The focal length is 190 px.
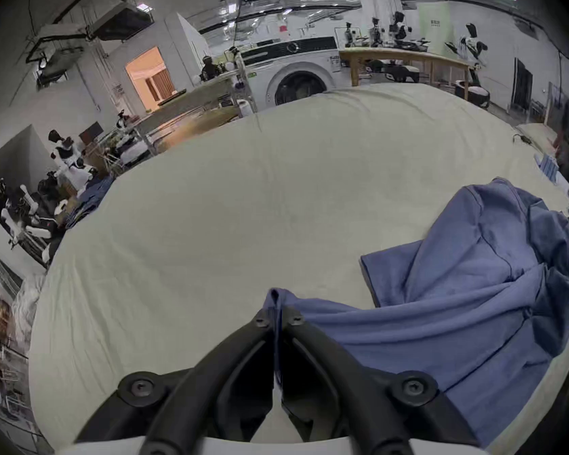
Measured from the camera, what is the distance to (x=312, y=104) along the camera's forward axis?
0.591m

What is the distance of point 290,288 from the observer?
205mm

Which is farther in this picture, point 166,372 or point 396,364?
point 166,372

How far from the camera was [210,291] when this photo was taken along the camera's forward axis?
22.0 cm

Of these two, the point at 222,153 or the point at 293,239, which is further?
the point at 222,153

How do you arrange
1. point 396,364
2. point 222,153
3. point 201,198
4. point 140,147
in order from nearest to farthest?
point 396,364, point 201,198, point 222,153, point 140,147

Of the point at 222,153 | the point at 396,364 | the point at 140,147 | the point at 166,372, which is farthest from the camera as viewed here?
the point at 140,147

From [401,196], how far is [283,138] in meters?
0.312

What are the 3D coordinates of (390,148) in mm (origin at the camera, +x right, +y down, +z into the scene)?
(215, -156, 330)

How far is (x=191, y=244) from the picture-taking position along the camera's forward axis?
279 millimetres

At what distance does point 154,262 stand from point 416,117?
0.708 metres

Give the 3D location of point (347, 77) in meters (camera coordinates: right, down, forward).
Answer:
(0.427, -0.978, 0.971)

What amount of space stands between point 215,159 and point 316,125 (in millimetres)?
277

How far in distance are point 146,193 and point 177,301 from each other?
0.387 m

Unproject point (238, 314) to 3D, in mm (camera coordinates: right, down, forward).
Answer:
(-50, 97, 196)

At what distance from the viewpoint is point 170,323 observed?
0.649 ft

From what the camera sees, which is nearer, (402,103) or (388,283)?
(388,283)

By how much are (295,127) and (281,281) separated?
0.422 m

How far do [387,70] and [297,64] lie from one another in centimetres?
358.5

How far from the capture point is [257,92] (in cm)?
93.4

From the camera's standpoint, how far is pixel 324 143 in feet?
1.264

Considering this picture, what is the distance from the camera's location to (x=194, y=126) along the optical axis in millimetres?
1335

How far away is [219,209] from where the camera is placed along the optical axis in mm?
319
